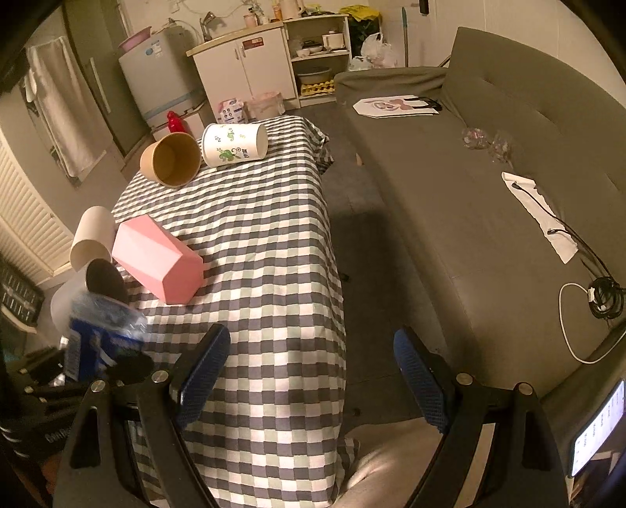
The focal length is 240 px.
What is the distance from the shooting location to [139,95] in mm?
1173

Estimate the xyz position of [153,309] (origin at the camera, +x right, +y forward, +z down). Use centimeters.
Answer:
(-16.2, 20.4, 4.8)

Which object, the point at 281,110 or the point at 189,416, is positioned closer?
the point at 189,416

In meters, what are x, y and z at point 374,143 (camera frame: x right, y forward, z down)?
(0.196, 0.683, -0.378)

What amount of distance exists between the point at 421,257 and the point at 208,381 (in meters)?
0.513

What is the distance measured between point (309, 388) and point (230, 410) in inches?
2.43

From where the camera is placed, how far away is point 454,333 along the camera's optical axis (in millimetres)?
396

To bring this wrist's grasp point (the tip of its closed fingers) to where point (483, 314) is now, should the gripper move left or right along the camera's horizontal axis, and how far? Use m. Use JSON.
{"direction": "right", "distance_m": 0.306}

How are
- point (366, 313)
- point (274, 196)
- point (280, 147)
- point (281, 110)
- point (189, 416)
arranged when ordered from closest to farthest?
point (189, 416)
point (274, 196)
point (280, 147)
point (366, 313)
point (281, 110)

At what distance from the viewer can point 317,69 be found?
154.3 centimetres

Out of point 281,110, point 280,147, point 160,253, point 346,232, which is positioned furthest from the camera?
point 281,110

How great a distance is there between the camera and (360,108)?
0.832m

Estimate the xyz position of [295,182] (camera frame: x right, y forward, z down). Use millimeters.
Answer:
(-20, 273, -94)

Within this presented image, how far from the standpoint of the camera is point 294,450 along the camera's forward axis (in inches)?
4.78

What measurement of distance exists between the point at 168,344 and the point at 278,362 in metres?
0.109

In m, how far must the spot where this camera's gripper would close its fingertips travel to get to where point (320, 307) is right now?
0.055

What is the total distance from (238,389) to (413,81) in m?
1.245

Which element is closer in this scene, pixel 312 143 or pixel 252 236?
pixel 252 236

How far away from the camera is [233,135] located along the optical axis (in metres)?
0.281

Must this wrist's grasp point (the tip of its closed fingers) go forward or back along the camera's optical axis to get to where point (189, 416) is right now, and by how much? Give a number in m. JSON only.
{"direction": "back", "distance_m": 0.067}

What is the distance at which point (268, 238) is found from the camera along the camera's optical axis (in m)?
0.228

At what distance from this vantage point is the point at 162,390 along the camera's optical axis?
2.39 inches

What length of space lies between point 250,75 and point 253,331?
1.963m

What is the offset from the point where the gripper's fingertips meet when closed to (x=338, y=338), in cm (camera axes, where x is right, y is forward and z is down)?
(1.9, 5.7, 2.5)

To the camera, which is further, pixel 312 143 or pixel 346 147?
pixel 346 147

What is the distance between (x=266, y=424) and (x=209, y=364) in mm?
85

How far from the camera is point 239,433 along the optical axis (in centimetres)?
13.3
